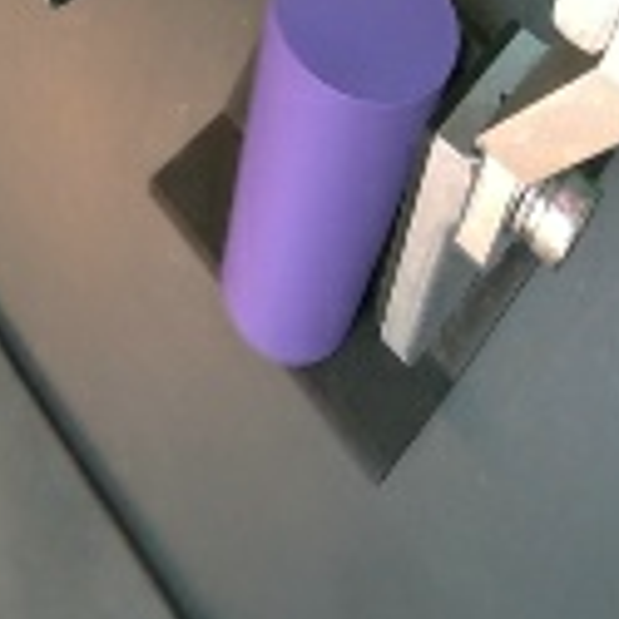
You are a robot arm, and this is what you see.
**Which one is less deep in the scene, the spot at <532, 264> or the spot at <96, 56>?**
The spot at <532, 264>.

**600 millimetres — is the spot at <126, 230> closer than that to the camera?**
Yes.

**More than 700 millimetres between the camera and the spot at <146, 294>?**
No.

**Camera-to-spot at <91, 487> range?**
362 millimetres.

**For the spot at <373, 96> and the spot at <230, 146>, which is farther from the camera?**
The spot at <230, 146>.

